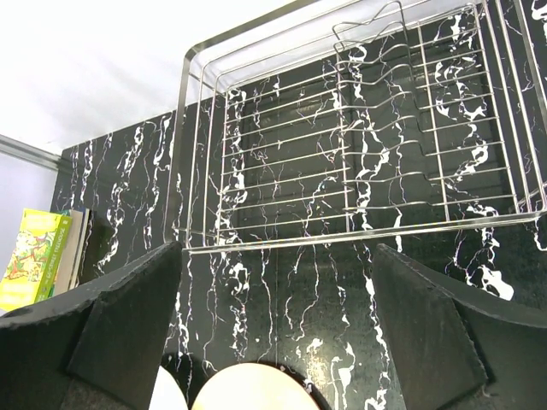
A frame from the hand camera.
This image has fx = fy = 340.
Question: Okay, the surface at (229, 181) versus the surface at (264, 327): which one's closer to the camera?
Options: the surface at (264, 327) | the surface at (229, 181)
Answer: the surface at (264, 327)

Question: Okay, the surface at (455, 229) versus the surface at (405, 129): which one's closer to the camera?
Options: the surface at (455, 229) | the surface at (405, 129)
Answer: the surface at (455, 229)

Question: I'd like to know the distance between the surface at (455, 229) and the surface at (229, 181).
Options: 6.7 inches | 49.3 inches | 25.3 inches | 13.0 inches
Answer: 13.0 inches

